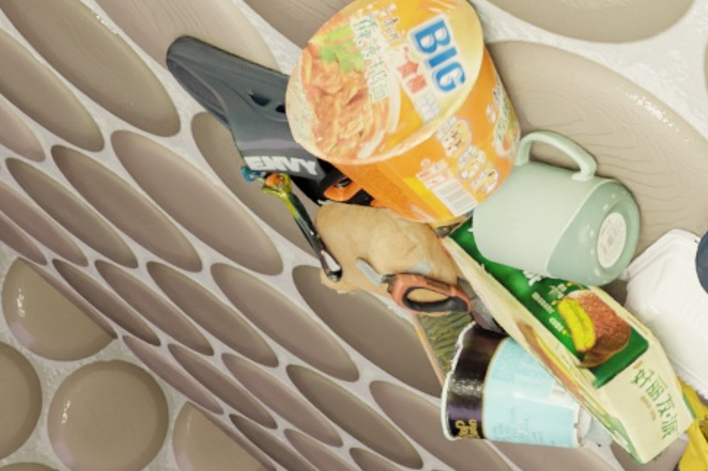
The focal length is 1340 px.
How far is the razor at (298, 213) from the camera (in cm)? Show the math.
Edges: (248, 167), (339, 280)
Actual span across the line of sight ≈ 13.8 cm
Apparent span = √((339 − 248)² + (280 − 167)²) = 145 px
Depth = focal length × actual span / apparent span = 1340 × 13.8 / 145 = 127.5 cm
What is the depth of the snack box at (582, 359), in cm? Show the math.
Edges: (467, 225), (681, 439)
Actual span across the line of sight ≈ 24.6 cm
Apparent span = √((681 − 467)² + (439 − 225)²) = 303 px
Depth = focal length × actual span / apparent span = 1340 × 24.6 / 303 = 108.8 cm
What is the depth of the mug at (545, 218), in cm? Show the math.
Edges: (501, 183), (629, 265)
Actual span across the line of sight ≈ 11.5 cm
Apparent span = √((629 − 501)² + (265 − 183)²) = 152 px
Depth = focal length × actual span / apparent span = 1340 × 11.5 / 152 = 101.4 cm
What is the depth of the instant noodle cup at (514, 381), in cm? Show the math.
Edges: (441, 415), (591, 416)
Actual span across the line of sight ≈ 13.3 cm
Apparent span = √((591 − 441)² + (416 − 415)²) = 150 px
Depth = focal length × actual span / apparent span = 1340 × 13.3 / 150 = 118.8 cm
